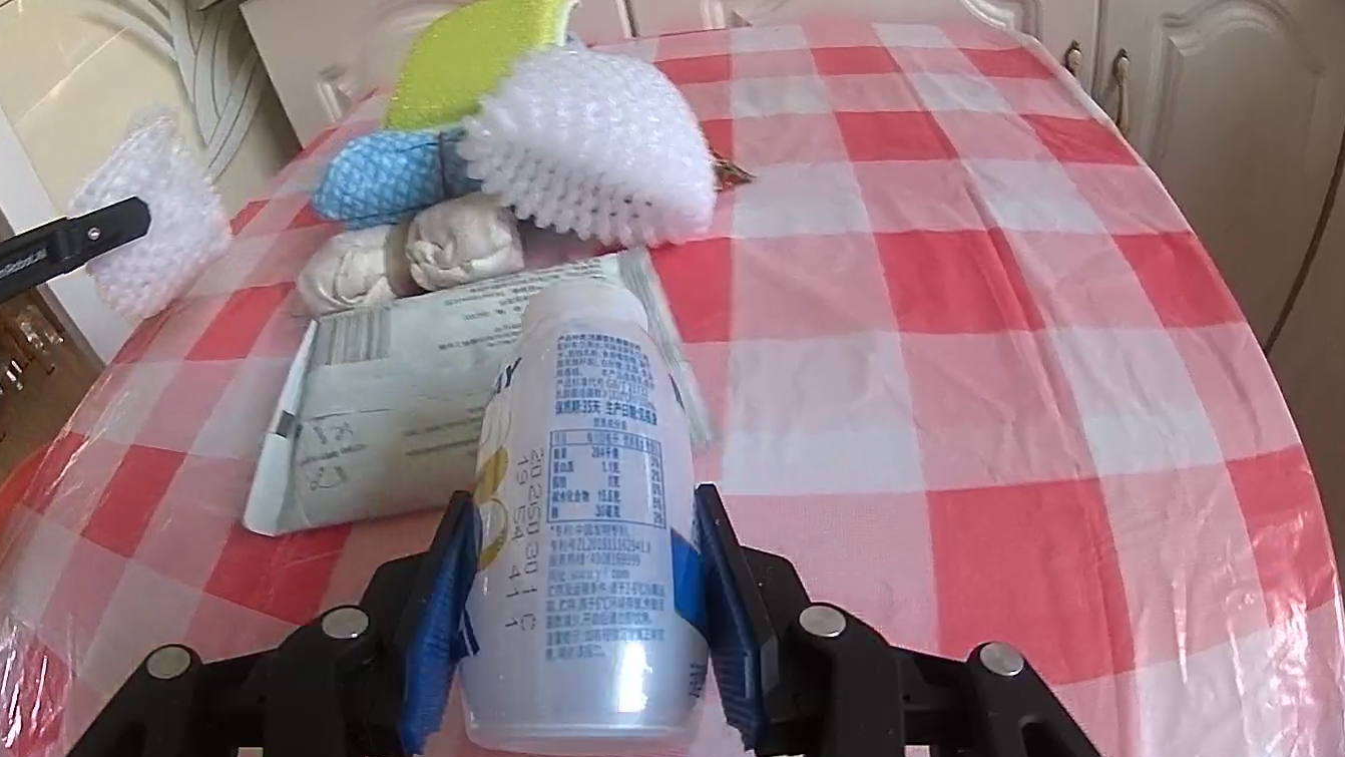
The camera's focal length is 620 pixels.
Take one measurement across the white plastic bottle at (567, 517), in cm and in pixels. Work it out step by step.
Real size ≈ 3.5 cm
Opposite edges: (480, 517), (692, 517)
Size in pixels = 692 - 480 = 212 px
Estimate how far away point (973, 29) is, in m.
0.353
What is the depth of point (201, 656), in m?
0.154
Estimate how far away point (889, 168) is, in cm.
24.4
